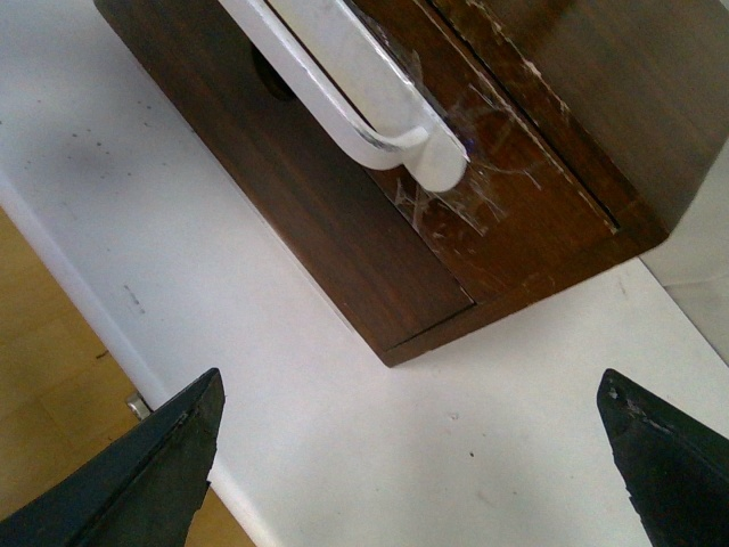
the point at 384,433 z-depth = 12.2 inches
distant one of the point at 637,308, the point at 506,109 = The point at 637,308
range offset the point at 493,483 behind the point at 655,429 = 9.9 inches
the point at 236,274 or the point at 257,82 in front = The point at 257,82
